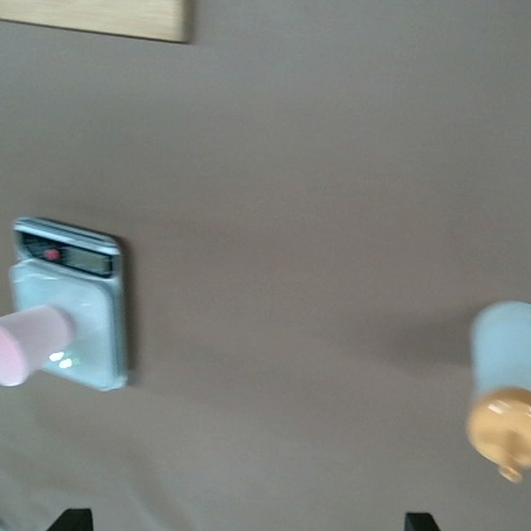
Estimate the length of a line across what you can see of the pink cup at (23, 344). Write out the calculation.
True size: about 6.8 cm
Endpoints: (14, 314), (32, 373)
Apparent size = sqrt((32 - 14)^2 + (373 - 314)^2) = 62 px
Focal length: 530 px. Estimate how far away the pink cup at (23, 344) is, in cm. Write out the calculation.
Depth = focal length * true size / apparent size = 530 * 6.8 / 62 = 58.1 cm
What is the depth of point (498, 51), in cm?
39.2
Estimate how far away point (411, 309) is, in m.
0.505
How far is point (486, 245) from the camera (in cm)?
45.4
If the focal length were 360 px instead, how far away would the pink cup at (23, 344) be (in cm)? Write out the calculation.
Depth = focal length * true size / apparent size = 360 * 6.8 / 62 = 39.5 cm
